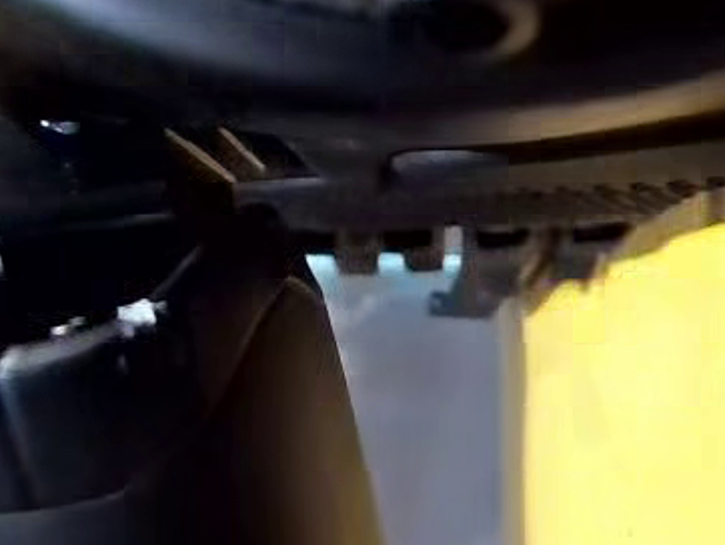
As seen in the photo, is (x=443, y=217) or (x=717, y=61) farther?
(x=443, y=217)

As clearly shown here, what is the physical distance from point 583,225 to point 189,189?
6.2 cm

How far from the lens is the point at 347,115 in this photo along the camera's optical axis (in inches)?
2.48

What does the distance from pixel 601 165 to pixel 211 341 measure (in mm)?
49

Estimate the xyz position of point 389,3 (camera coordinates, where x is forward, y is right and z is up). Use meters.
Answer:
(0.057, 0.003, 0.024)

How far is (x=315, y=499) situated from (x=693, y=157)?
6.1 cm

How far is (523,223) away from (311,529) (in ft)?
0.164

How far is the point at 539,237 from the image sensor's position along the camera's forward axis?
0.321 feet

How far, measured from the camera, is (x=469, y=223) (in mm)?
86

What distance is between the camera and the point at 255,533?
63mm

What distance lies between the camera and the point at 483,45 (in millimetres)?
59

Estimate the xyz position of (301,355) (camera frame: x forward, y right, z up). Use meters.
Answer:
(0.074, -0.007, -0.010)

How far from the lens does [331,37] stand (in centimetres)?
5.8

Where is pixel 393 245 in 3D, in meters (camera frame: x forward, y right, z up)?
(0.085, 0.004, 0.004)

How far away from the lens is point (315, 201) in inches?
3.13

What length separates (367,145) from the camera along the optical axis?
0.068 meters

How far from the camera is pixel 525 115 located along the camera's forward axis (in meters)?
0.063

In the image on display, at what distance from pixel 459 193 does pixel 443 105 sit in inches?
0.68

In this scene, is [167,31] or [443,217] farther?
[443,217]

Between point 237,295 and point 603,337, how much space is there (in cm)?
8.4
